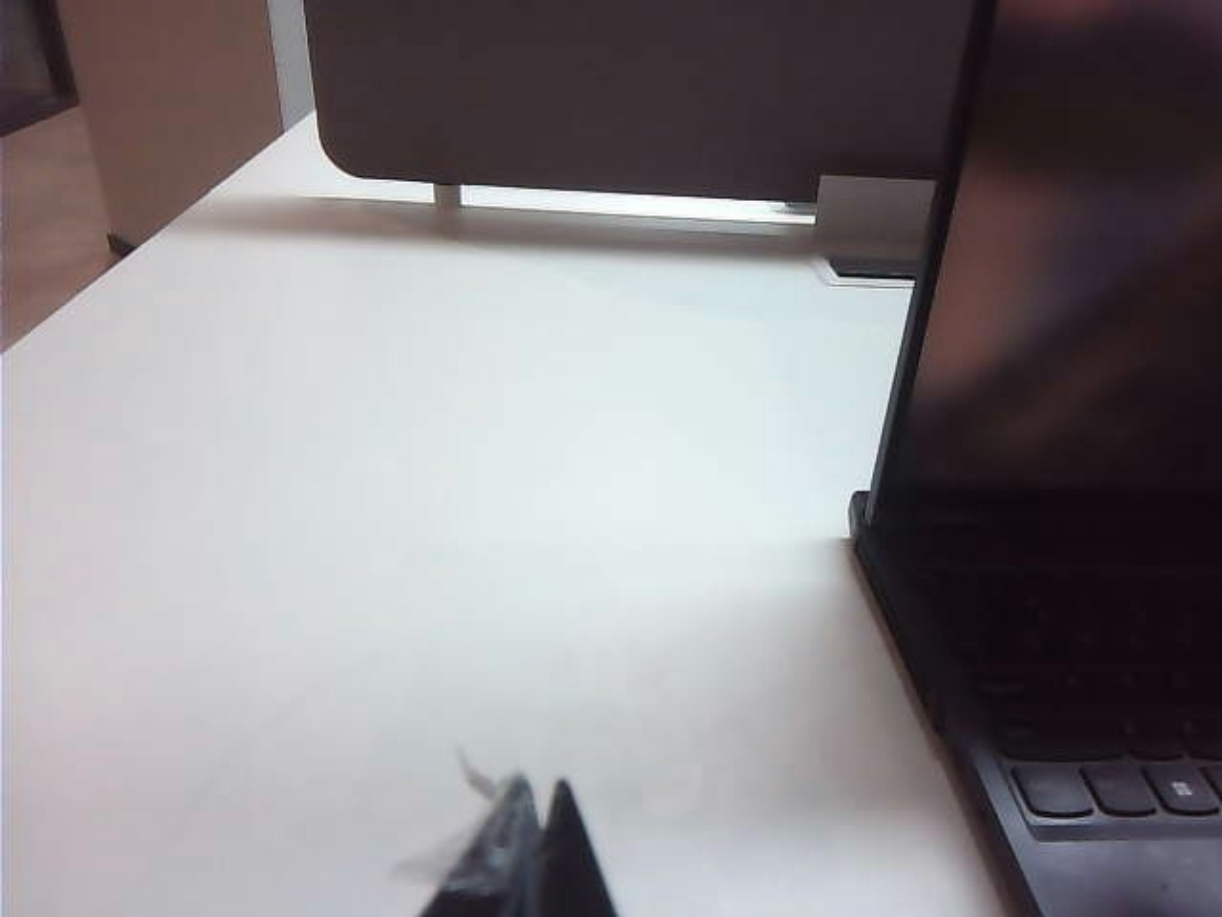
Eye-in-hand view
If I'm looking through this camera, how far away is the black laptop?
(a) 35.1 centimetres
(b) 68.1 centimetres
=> (a) 35.1 centimetres
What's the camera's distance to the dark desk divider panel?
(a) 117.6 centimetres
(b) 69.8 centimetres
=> (b) 69.8 centimetres
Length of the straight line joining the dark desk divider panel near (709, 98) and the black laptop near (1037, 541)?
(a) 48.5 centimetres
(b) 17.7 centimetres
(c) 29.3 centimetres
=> (a) 48.5 centimetres
